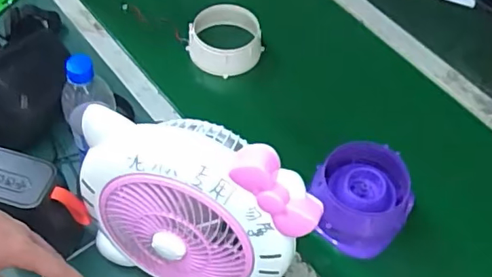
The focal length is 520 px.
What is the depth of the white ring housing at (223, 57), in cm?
90.6
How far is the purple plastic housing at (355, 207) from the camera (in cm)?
73.0
